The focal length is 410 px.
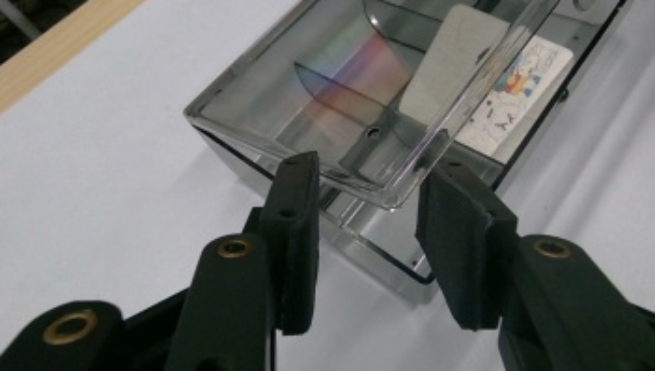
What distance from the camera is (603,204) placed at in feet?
0.545

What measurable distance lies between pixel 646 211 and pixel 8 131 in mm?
364

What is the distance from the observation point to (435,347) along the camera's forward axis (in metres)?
0.154

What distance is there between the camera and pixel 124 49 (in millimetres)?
292

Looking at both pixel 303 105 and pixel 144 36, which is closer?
pixel 303 105

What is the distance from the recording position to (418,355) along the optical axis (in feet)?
0.507

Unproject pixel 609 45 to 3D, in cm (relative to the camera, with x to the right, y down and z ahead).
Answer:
(14.7, -7.3, 20.4)

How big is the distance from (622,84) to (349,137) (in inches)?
5.36

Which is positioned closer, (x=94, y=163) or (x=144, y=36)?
(x=94, y=163)

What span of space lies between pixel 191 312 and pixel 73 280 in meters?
0.184

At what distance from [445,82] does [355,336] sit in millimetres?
116

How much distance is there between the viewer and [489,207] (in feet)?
0.252

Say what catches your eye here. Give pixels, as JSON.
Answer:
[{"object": "clear lid", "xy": [357, 99]}]

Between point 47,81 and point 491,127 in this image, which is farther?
point 47,81

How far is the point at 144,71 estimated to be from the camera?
0.900 feet

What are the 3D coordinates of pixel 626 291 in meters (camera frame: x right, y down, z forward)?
(0.113, 0.040, 0.149)

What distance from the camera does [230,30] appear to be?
0.276m

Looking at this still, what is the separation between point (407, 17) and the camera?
24.3 centimetres
